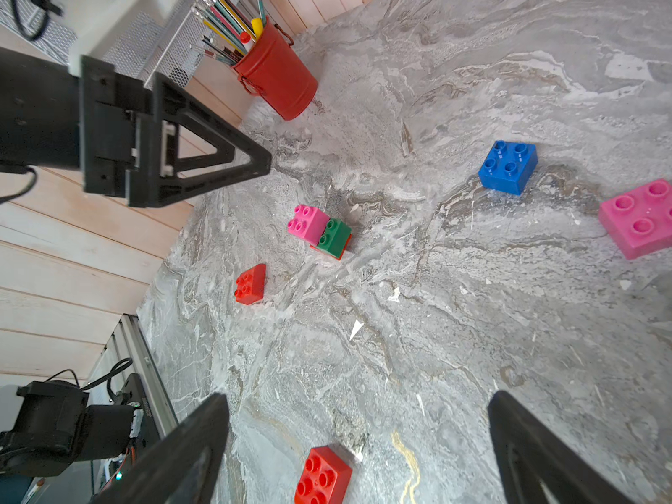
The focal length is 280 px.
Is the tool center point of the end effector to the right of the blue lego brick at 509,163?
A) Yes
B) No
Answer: B
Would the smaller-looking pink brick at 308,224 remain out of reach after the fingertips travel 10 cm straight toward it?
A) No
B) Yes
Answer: B
